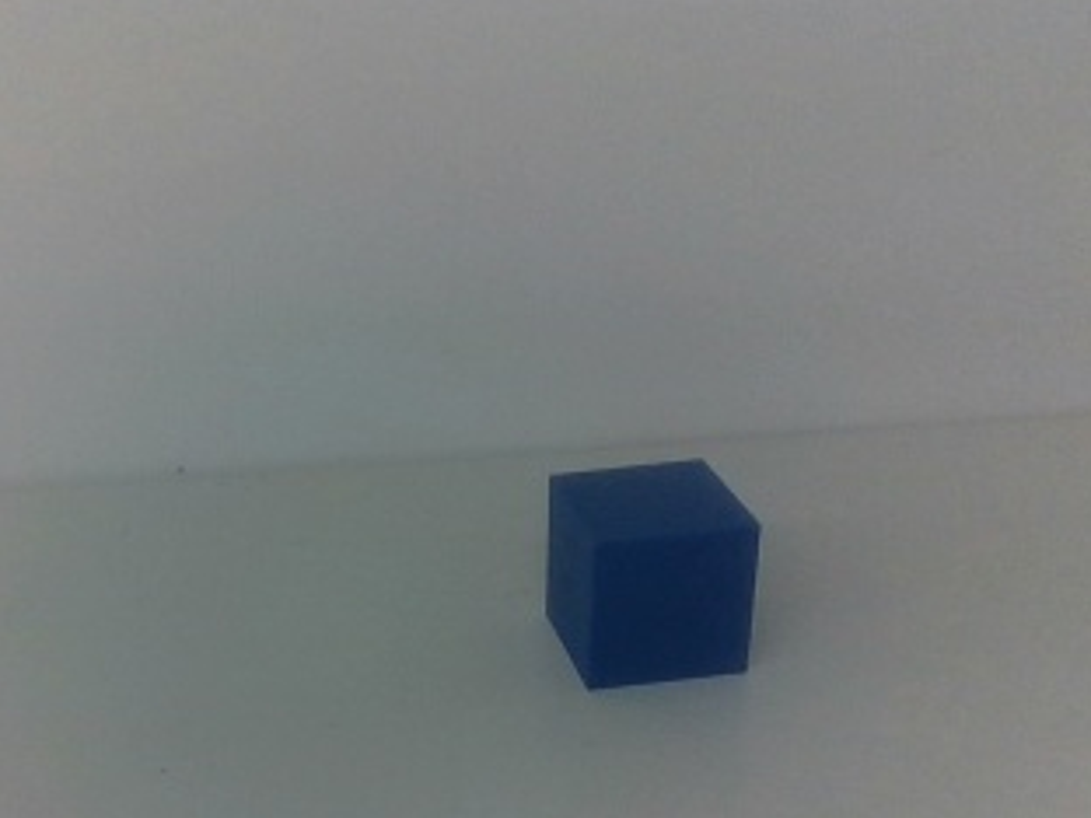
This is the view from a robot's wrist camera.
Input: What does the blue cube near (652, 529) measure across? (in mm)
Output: approximately 61 mm
